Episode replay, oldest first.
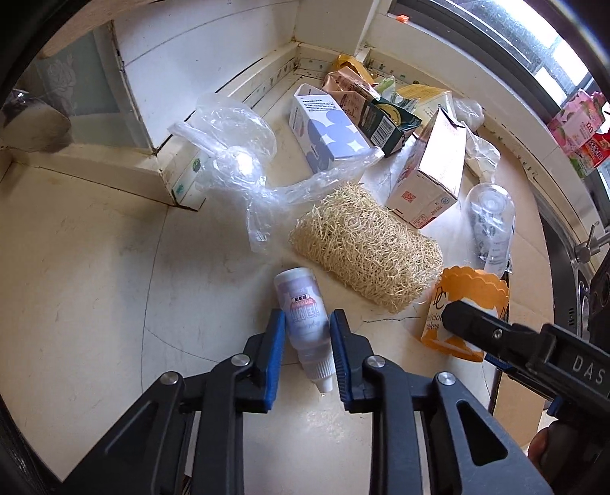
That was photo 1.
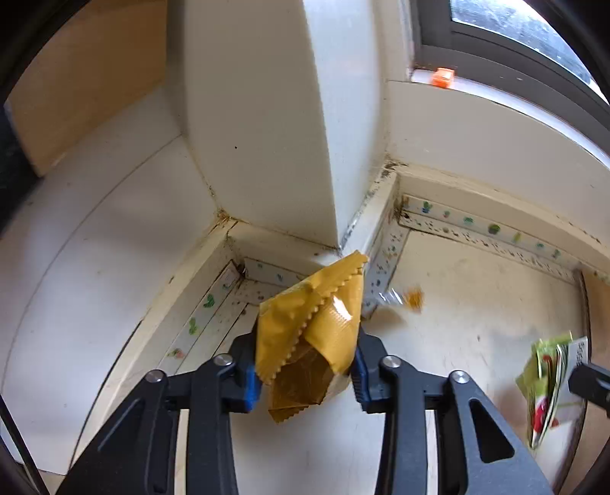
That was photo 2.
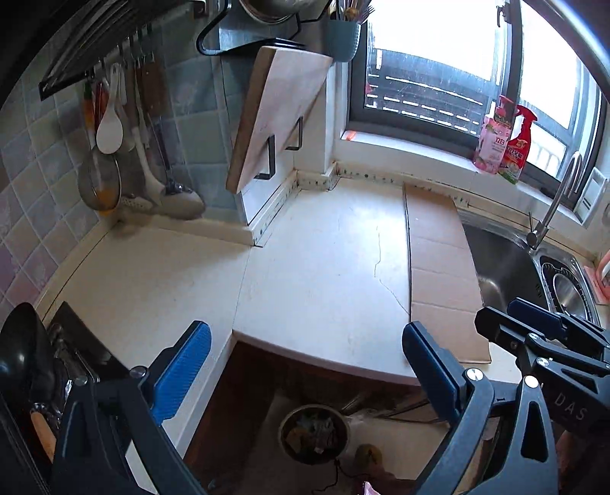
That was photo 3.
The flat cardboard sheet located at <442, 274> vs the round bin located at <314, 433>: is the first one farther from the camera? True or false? False
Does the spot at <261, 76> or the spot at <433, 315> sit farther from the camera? The spot at <433, 315>
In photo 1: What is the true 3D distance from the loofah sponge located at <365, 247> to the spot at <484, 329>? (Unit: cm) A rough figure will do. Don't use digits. Eight centimetres
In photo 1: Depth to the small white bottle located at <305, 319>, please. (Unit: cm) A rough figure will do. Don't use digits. Twelve centimetres
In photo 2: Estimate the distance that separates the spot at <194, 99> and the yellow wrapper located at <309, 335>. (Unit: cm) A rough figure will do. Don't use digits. Eleven centimetres
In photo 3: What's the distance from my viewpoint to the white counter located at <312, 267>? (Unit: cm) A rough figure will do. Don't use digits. Forty-three centimetres
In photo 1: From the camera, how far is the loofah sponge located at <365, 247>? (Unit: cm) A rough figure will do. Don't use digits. Twelve centimetres
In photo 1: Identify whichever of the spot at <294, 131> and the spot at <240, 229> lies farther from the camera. The spot at <294, 131>
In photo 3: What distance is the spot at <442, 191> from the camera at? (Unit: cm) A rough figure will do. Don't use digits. Sixty centimetres
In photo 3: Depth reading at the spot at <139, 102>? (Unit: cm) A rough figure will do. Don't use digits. Twenty-six centimetres
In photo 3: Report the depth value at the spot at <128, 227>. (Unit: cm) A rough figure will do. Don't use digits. Fifty-four centimetres
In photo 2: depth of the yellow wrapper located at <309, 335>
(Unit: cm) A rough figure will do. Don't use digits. Seven centimetres
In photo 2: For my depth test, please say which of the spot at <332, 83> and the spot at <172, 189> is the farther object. The spot at <172, 189>
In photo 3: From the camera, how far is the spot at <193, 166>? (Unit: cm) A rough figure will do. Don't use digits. Thirty-eight centimetres
